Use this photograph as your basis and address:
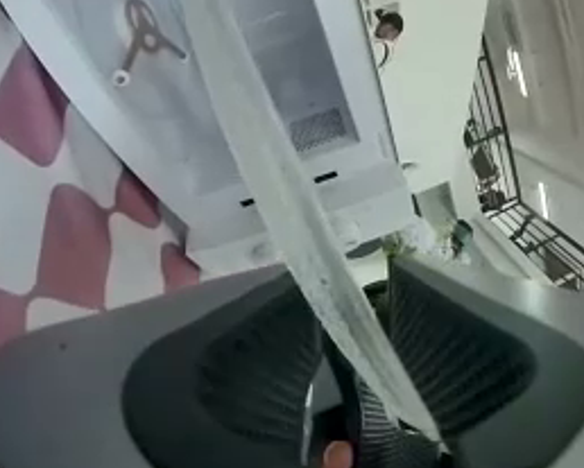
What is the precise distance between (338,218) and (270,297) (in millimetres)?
256

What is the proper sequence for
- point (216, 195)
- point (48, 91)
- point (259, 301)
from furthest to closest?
point (216, 195)
point (48, 91)
point (259, 301)

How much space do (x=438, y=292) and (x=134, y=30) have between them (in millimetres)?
360

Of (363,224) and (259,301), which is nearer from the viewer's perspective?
(259,301)

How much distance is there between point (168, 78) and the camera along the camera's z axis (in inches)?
13.92

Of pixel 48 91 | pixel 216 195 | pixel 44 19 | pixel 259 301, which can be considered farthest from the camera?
pixel 216 195

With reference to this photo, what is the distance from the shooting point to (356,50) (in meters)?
0.226

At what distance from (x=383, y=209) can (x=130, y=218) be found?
9.62 inches

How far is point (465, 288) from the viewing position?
0.083m

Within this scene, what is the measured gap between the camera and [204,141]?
0.373 metres

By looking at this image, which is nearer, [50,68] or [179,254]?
[50,68]

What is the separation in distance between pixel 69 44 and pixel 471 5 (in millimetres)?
3958

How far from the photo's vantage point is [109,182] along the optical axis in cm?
30.2

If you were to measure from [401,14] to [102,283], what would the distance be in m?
3.424

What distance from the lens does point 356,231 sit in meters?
0.365

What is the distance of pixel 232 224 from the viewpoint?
1.183ft

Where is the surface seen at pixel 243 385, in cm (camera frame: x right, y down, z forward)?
(-1.2, 3.8, 8.9)

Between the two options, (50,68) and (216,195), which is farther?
(216,195)

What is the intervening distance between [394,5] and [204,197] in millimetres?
3227

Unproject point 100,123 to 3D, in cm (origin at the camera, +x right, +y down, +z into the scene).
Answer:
(-16.1, -8.0, 26.6)

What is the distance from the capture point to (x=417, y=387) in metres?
0.107

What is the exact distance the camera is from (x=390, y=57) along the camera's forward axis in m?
2.949

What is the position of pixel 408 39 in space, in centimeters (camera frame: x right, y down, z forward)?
(113.7, -188.3, 286.3)
